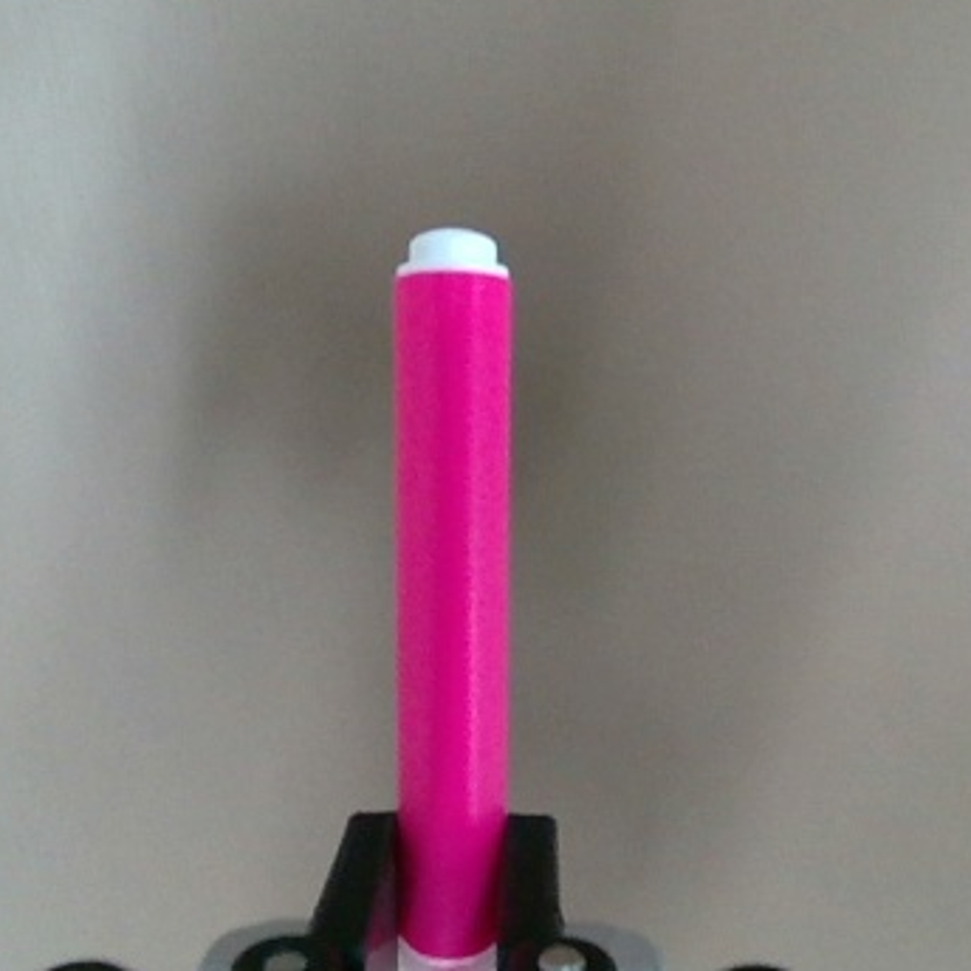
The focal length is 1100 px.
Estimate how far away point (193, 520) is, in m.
0.283
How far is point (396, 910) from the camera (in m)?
0.154
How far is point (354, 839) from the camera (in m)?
0.151
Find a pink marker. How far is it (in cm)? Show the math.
Location: (455, 297)
Edges: (453, 230), (453, 958)
Span in the image = 958 - 230 = 728 px
True span ≈ 9.8 cm
Depth = focal length × true span / span in the image = 1100 × 9.8 / 728 = 14.8 cm
